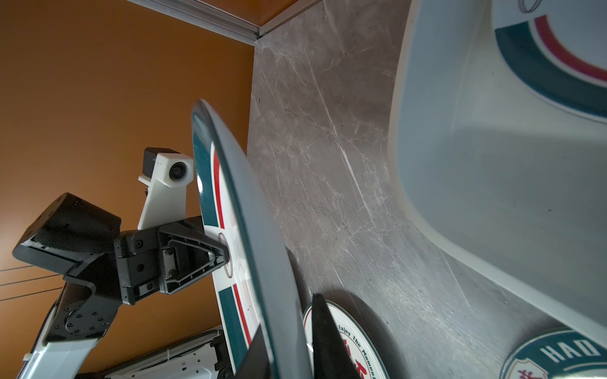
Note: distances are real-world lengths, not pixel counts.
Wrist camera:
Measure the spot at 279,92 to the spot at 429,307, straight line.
Around 46.7 cm.
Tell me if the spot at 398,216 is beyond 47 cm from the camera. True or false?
false
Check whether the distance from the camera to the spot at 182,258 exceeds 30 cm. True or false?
false
